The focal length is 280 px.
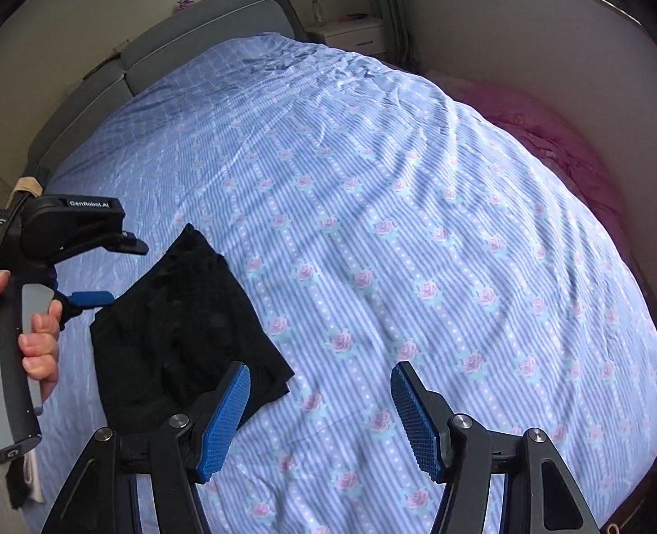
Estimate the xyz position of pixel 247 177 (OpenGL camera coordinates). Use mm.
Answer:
(-130, 146, -421)

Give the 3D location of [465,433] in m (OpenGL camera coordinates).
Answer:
(0.040, -0.046, -0.062)

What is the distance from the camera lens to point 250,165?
0.435 metres

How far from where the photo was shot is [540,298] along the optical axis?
0.788 feet

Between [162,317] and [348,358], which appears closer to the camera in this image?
[348,358]

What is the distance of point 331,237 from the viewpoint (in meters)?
0.328

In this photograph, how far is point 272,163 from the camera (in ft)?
1.402

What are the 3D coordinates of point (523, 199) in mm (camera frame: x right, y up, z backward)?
(267, 99, -306)

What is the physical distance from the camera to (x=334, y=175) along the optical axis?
381mm

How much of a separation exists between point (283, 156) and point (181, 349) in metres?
0.329

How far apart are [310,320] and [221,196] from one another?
0.863 feet

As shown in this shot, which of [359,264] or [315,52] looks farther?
[315,52]

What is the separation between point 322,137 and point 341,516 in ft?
1.707

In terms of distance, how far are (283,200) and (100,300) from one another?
266 millimetres

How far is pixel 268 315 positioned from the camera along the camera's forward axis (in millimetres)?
299

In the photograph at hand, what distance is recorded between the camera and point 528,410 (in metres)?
0.191

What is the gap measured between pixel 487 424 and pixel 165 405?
0.338 metres

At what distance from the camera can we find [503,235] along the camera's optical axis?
286 millimetres

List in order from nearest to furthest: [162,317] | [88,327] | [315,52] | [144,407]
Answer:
[144,407], [162,317], [88,327], [315,52]

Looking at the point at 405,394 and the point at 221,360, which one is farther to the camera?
the point at 221,360

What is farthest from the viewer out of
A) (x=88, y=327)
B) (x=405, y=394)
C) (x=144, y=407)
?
(x=88, y=327)

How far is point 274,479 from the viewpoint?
214 millimetres

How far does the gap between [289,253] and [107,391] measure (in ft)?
1.083
